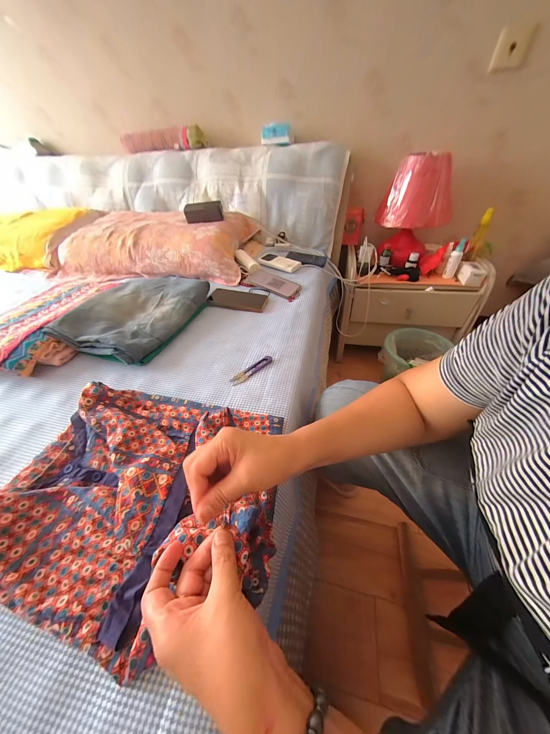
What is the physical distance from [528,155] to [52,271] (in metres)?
1.79

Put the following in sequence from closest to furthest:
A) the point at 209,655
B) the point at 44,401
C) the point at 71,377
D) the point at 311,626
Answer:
the point at 209,655 < the point at 44,401 < the point at 71,377 < the point at 311,626

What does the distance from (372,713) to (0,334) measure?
3.574 ft

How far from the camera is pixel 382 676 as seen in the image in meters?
0.51

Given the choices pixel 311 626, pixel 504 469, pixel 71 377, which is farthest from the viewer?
pixel 311 626

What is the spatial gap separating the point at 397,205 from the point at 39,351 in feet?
3.73

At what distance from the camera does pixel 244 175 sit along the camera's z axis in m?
0.91

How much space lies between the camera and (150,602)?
190 millimetres

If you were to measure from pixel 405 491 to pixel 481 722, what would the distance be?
0.21 m

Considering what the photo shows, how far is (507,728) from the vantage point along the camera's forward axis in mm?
218

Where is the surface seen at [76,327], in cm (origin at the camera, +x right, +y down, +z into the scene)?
(-43.7, -8.8, 51.5)

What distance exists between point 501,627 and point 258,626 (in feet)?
1.03

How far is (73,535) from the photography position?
278 millimetres

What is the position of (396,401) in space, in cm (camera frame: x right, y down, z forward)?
(16.7, 4.8, 32.2)

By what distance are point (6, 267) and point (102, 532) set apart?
117.7 cm

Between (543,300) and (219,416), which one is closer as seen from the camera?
(543,300)

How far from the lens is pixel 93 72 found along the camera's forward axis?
93.7 centimetres

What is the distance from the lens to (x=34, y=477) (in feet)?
1.07

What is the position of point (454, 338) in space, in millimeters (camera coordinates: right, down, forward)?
(732, -117, 956)

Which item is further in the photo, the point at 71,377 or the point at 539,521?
the point at 71,377

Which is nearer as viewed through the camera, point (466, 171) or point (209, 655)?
point (209, 655)

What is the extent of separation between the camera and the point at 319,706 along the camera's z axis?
15.5cm

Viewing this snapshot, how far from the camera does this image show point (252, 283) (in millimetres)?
734
